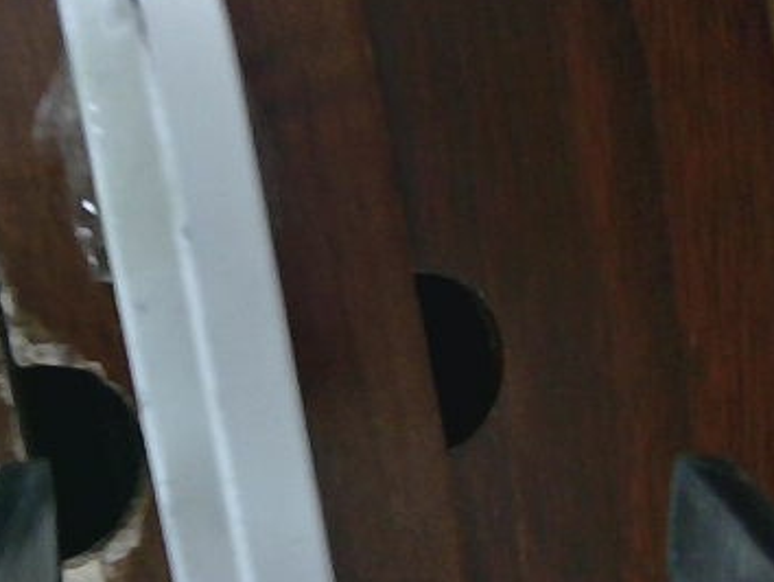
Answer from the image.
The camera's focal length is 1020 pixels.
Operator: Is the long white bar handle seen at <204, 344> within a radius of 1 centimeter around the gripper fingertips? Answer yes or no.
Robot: No
